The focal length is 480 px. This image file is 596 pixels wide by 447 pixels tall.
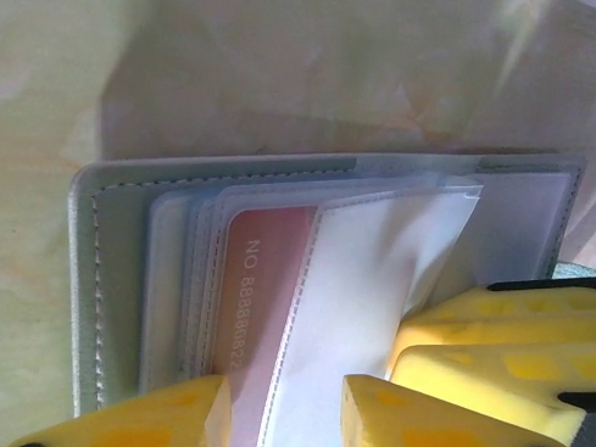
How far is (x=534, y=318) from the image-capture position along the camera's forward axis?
0.126m

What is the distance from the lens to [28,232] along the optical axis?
0.072 metres

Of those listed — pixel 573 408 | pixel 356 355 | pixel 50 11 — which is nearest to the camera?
pixel 50 11

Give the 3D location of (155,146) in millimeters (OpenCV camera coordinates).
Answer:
(-24, -13, 80)

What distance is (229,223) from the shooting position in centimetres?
8.0

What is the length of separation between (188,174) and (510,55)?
9.4 centimetres

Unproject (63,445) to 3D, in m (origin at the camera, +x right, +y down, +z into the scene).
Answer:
(-0.032, 0.030, 0.063)

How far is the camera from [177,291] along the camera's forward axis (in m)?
0.081

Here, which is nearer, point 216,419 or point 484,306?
point 216,419

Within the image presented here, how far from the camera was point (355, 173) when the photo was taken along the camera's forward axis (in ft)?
0.345

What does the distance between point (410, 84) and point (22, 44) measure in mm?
78

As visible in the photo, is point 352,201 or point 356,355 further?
point 356,355

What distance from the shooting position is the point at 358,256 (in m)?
0.102

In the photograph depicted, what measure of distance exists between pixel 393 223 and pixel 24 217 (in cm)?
7.1

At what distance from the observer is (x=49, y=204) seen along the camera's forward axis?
73 millimetres

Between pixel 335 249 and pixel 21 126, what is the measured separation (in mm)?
59

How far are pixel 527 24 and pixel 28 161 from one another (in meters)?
0.122

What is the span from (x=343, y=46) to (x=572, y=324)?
0.090 metres

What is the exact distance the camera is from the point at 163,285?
80mm

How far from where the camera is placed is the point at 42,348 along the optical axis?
0.264 ft

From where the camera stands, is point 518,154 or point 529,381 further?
point 518,154

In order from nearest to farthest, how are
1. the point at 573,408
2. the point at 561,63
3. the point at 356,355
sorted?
the point at 573,408 < the point at 356,355 < the point at 561,63

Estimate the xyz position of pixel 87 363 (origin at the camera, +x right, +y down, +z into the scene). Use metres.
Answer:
(-0.036, 0.024, 0.080)
